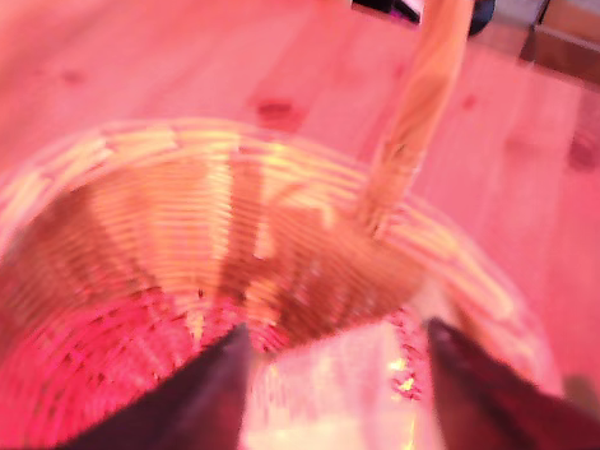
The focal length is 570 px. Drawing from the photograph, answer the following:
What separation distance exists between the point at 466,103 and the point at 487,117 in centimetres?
2.0

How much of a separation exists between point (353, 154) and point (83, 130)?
0.18 meters

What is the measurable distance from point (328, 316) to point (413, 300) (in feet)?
0.19

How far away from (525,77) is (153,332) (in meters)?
0.36

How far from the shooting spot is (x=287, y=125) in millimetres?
409

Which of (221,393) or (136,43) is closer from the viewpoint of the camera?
(221,393)

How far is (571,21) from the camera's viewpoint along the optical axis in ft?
5.00

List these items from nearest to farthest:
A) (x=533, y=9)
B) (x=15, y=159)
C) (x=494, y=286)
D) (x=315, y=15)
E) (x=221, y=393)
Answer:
(x=221, y=393)
(x=494, y=286)
(x=15, y=159)
(x=315, y=15)
(x=533, y=9)

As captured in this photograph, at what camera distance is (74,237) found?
0.25 meters

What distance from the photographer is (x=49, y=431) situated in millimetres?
257

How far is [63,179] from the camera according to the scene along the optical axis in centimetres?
22.7

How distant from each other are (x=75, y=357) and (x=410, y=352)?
155mm

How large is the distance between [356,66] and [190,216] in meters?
0.25

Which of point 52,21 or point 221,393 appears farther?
point 52,21

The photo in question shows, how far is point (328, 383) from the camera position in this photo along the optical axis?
0.770 ft

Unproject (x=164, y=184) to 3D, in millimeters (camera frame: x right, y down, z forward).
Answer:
(-59, -18, 254)

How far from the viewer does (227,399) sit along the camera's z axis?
0.11 metres

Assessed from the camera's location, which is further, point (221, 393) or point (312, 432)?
point (312, 432)

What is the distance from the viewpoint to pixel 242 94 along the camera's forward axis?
423mm

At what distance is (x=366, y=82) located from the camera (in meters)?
0.45

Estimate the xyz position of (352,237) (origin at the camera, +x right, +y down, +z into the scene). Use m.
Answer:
(0.022, 0.005, 0.243)

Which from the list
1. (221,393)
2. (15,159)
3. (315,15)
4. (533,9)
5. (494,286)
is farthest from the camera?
(533,9)

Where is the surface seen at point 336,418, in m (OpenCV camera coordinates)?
(0.015, 0.076, 0.229)
